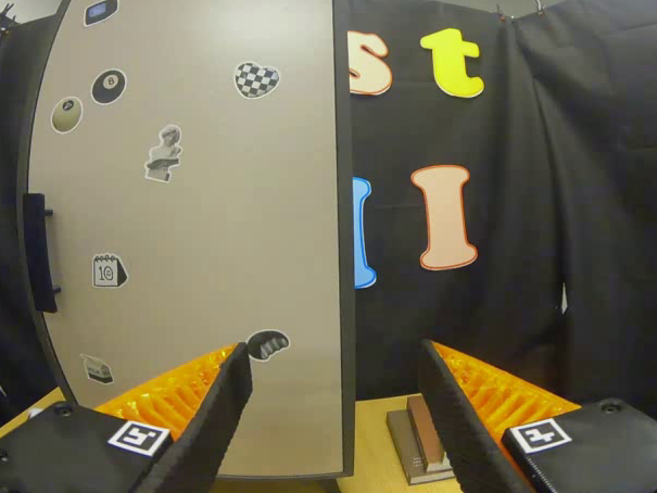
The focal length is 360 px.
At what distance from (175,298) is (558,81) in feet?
3.510

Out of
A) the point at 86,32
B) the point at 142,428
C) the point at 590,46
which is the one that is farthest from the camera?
the point at 590,46

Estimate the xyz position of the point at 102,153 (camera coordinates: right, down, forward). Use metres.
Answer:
(-0.245, -0.104, 0.303)

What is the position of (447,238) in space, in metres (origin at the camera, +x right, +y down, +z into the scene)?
(0.300, -0.018, 0.836)

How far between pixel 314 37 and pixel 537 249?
2.566 feet

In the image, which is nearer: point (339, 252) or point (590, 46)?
point (339, 252)

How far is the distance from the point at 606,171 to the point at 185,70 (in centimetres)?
89.9

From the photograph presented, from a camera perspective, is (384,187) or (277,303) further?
(384,187)

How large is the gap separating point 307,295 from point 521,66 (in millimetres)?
980

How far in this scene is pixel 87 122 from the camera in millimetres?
294

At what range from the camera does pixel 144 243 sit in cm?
32.6

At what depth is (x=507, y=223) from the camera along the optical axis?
2.713 ft

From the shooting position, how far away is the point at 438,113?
80.7 cm

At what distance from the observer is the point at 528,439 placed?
0.065 m

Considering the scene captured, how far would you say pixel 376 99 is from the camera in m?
0.772

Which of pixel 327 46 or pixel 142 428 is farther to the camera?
pixel 327 46

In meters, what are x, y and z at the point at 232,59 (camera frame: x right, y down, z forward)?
(-0.103, -0.219, 0.304)

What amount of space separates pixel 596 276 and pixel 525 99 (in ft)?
1.910

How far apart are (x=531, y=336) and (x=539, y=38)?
1.004 metres

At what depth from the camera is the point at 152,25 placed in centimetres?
28.3

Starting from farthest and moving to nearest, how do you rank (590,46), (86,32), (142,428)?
1. (590,46)
2. (86,32)
3. (142,428)

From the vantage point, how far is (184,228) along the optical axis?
32.9 cm

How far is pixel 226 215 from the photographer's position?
0.332 metres
